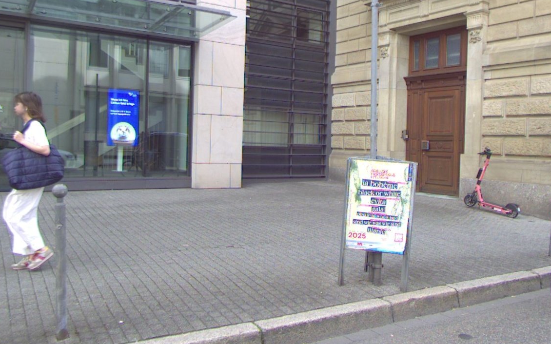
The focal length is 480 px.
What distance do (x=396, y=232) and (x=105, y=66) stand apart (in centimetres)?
2643

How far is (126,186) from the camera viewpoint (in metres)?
10.5

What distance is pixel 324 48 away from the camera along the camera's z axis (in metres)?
14.1

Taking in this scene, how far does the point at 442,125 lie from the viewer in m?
11.9

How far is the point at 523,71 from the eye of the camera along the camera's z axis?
9.73 meters

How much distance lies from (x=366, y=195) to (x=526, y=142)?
643 centimetres

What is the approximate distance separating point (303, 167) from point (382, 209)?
9338 millimetres

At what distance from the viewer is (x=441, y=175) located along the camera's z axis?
39.3ft

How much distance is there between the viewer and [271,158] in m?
13.5

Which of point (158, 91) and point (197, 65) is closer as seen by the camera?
point (197, 65)

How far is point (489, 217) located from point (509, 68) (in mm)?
3177

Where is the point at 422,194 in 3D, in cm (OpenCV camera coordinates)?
(338, 49, 1124)

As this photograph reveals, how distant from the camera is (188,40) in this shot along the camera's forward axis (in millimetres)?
11209

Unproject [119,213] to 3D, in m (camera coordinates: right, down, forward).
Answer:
(-2.51, 0.63, 7.66)

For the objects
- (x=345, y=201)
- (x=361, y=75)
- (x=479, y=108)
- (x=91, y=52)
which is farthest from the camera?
(x=91, y=52)

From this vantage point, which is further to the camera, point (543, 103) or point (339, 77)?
point (339, 77)

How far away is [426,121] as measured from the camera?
482 inches

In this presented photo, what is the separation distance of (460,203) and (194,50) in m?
6.67

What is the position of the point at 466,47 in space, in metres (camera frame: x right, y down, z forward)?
(4.21, -2.64, 10.58)

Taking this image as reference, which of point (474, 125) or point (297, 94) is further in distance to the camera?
point (297, 94)

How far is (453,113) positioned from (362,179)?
780 centimetres

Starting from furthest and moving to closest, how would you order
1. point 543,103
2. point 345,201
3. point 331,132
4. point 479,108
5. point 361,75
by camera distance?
point 331,132, point 361,75, point 479,108, point 543,103, point 345,201

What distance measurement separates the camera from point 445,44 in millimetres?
11869
